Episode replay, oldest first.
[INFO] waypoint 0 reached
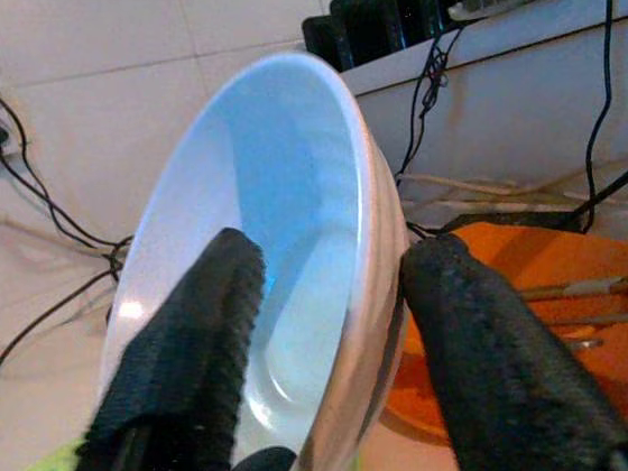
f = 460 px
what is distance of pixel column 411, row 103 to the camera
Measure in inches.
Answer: 22.0 inches.
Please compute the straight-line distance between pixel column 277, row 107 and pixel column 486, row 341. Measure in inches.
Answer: 5.1 inches.
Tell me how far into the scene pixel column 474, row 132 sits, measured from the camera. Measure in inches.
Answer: 19.5 inches.
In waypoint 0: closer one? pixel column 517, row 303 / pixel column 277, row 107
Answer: Pixel column 517, row 303.
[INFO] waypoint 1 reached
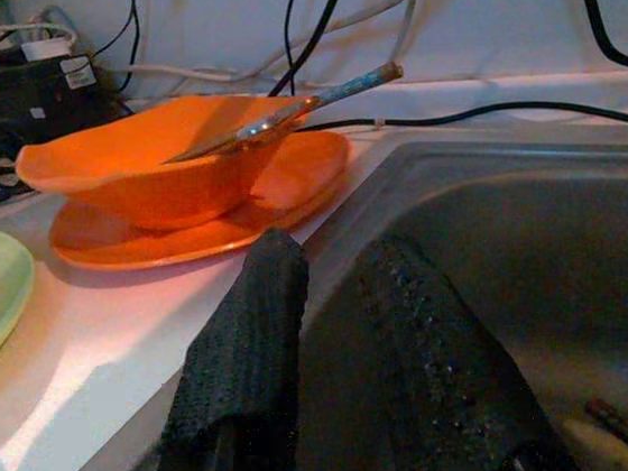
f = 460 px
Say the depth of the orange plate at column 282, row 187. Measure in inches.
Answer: 12.2 inches.
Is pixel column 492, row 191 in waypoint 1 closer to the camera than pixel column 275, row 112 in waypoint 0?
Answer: No.
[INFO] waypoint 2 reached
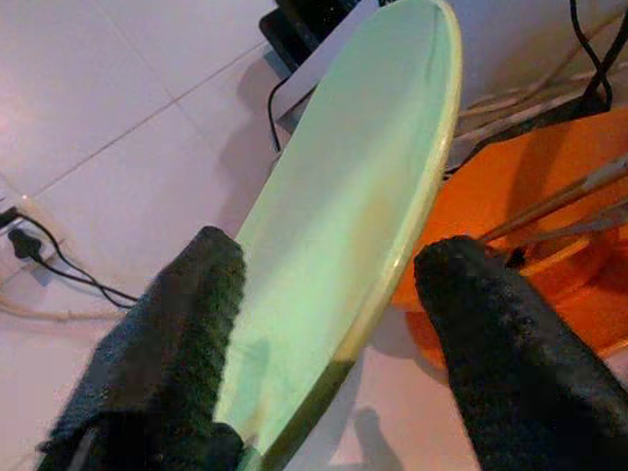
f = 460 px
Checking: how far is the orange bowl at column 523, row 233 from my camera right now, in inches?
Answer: 12.2 inches.
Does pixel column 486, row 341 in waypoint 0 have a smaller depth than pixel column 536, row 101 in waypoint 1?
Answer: Yes.
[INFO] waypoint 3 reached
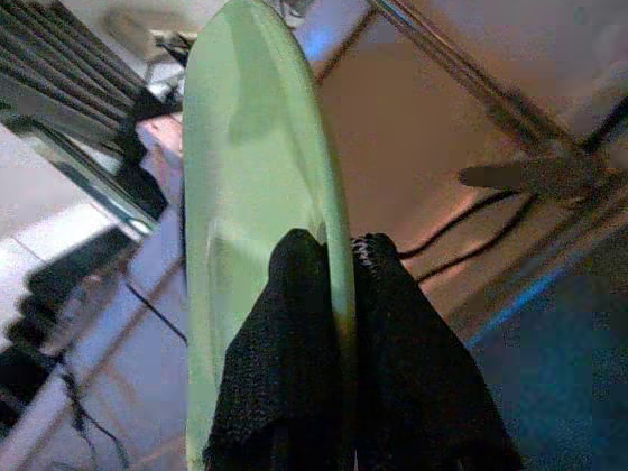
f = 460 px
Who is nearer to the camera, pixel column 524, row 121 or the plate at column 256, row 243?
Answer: The plate at column 256, row 243.
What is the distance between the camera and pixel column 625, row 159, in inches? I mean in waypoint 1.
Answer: 11.3 inches.
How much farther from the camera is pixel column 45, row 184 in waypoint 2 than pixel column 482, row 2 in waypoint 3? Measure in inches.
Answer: 12.1 inches.
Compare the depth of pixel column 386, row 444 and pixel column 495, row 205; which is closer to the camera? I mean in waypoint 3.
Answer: Pixel column 386, row 444.
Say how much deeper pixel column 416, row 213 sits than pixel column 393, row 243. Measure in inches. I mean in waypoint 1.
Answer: 7.7 inches.
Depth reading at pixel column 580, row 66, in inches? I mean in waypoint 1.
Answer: 13.4 inches.
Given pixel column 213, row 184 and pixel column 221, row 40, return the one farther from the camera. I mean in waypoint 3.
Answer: Pixel column 213, row 184.
